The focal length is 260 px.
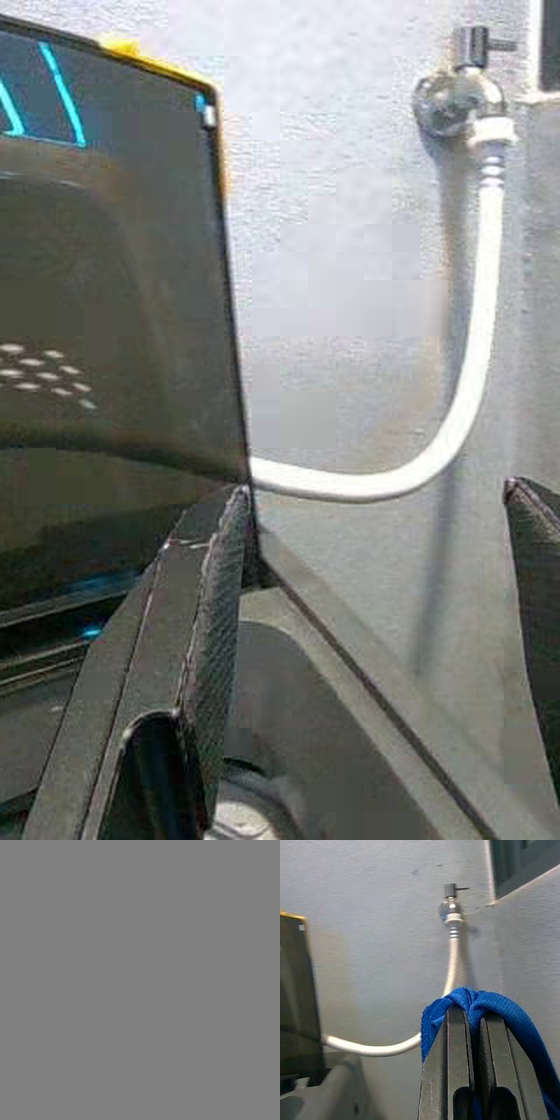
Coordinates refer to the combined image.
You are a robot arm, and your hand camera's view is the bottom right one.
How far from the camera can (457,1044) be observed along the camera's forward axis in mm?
76

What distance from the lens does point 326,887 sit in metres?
0.580

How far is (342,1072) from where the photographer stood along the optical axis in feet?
1.463

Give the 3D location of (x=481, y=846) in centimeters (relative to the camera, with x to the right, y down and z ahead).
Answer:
(14.4, -31.4, 58.1)

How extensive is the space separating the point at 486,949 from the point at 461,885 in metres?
0.160

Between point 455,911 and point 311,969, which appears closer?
point 311,969

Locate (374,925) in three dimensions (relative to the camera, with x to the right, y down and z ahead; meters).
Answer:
(-0.101, -0.125, 0.587)

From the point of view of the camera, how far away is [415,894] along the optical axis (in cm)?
58.3

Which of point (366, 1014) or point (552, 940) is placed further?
point (366, 1014)

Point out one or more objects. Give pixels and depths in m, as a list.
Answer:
- wall tap (451, 904): 0.548 m

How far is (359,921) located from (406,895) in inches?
4.77

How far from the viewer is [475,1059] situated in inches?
3.34

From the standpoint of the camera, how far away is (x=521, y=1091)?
64 mm

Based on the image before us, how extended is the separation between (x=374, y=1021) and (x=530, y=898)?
41.4cm

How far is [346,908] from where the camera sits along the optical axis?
1.913ft

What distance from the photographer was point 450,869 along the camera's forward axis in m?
0.580

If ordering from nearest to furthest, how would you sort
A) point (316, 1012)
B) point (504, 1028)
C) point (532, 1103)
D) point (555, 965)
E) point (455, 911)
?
1. point (532, 1103)
2. point (504, 1028)
3. point (555, 965)
4. point (316, 1012)
5. point (455, 911)

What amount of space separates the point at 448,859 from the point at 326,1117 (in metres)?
0.547
